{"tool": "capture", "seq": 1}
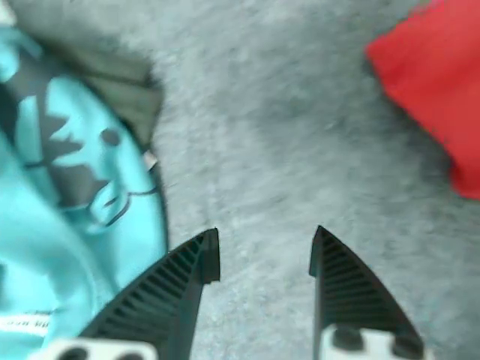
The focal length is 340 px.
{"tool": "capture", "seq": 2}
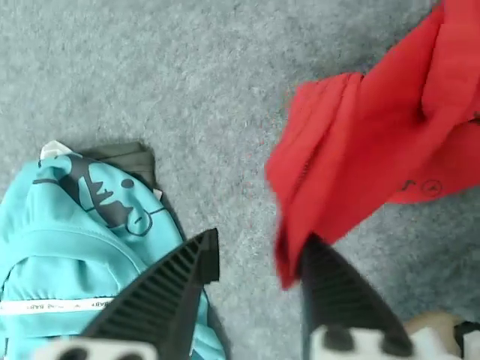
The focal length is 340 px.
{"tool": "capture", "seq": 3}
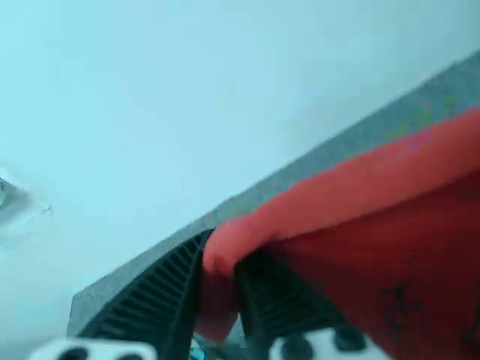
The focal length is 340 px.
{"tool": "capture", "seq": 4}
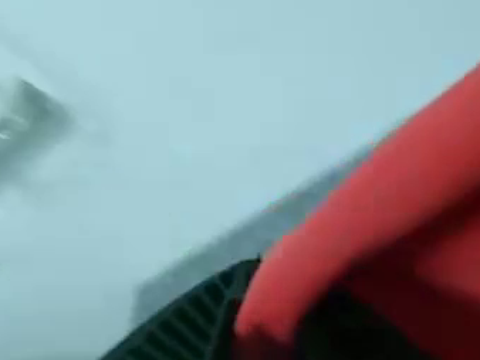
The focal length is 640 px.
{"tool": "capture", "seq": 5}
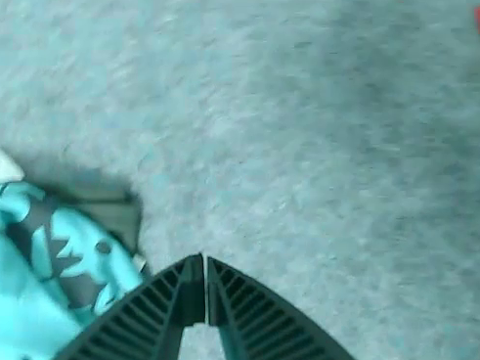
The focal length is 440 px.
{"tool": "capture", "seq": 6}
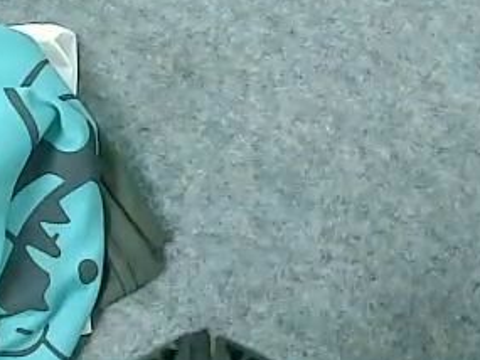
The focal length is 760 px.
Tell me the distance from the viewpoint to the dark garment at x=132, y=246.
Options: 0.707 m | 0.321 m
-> 0.321 m
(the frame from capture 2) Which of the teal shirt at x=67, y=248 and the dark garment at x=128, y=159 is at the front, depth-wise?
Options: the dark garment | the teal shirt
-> the teal shirt
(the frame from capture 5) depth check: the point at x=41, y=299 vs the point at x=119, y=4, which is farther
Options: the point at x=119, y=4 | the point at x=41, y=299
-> the point at x=119, y=4
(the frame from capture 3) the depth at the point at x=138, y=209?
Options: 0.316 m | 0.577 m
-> 0.577 m
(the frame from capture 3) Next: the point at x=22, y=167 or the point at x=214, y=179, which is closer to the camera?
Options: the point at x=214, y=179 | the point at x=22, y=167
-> the point at x=22, y=167
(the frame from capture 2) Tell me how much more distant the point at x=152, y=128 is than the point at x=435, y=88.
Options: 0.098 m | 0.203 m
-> 0.098 m
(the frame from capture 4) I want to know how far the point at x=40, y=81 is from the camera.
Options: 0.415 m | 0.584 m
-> 0.584 m
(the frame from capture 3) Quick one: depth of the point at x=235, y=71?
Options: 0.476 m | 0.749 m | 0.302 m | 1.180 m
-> 0.476 m
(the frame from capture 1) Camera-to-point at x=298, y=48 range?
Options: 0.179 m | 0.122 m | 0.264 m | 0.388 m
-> 0.179 m
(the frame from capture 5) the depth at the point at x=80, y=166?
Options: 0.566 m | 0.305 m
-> 0.305 m
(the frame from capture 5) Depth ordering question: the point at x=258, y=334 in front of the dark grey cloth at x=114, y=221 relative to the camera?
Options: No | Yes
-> Yes
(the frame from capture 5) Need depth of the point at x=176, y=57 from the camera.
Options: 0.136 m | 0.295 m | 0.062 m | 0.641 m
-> 0.295 m
